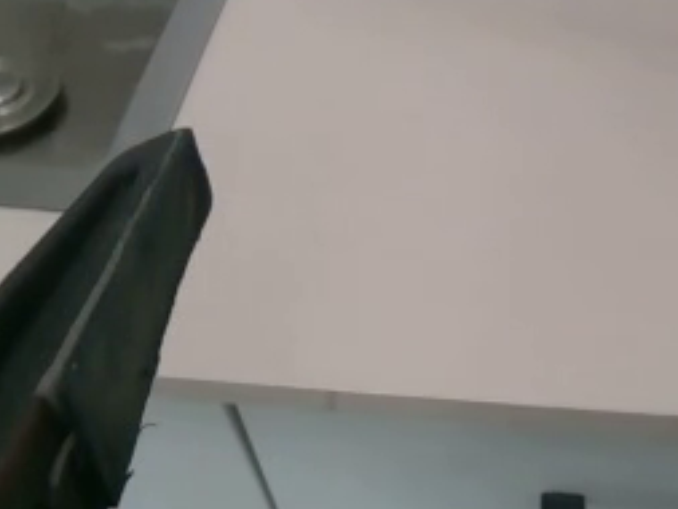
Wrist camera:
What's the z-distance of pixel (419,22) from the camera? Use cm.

Around 42.8 cm.

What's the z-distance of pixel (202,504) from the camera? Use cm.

Around 45.7 cm.

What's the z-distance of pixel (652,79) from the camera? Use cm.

Around 38.7 cm.

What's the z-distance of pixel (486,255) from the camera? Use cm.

Around 34.6 cm.

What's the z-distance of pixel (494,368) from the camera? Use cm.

Around 31.8 cm.

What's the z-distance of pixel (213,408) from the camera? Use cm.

Around 36.1 cm.

